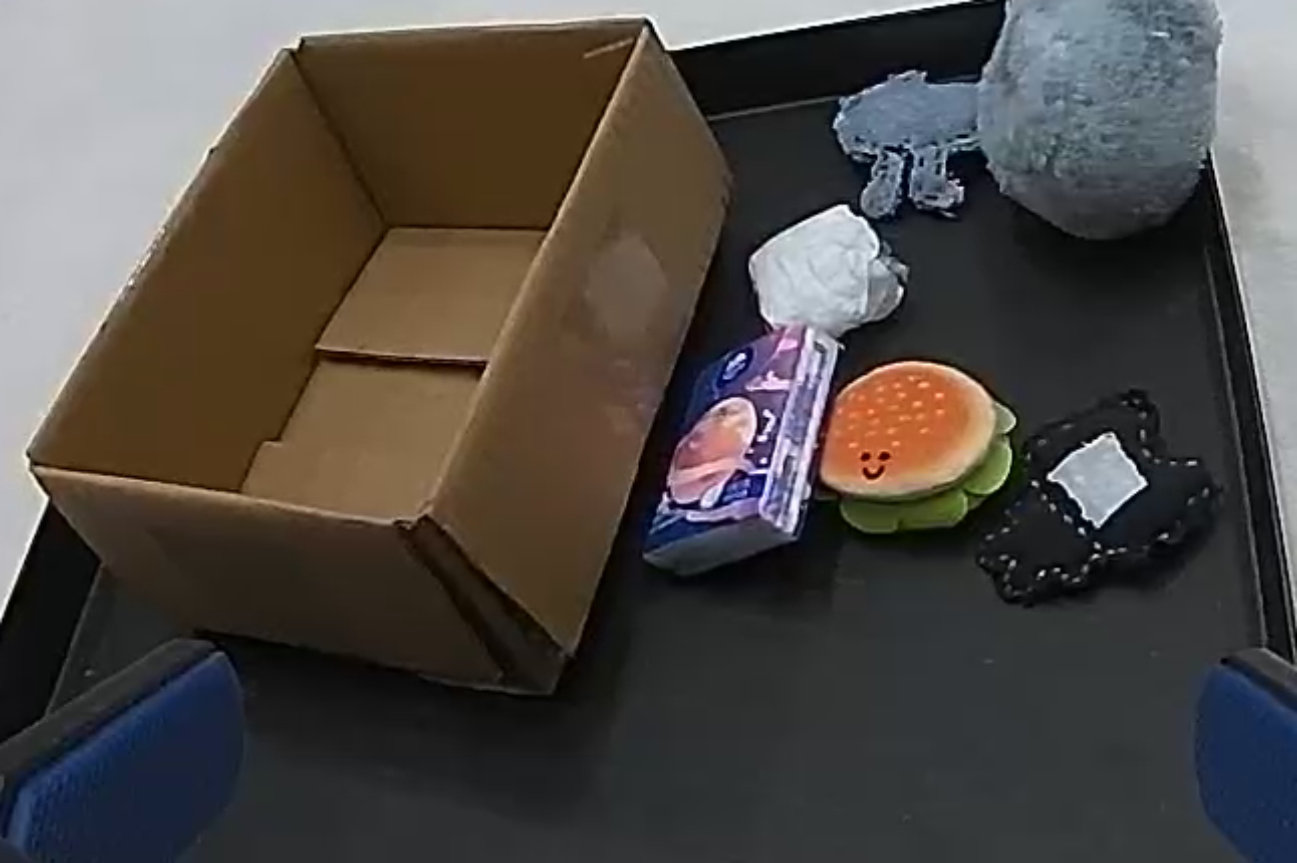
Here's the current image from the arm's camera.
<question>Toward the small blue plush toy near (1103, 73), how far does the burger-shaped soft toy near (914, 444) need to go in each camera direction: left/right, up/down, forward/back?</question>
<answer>right: 6 centimetres, up: 11 centimetres, forward: 1 centimetre</answer>
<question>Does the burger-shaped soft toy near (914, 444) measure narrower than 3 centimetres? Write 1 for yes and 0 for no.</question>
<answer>0</answer>
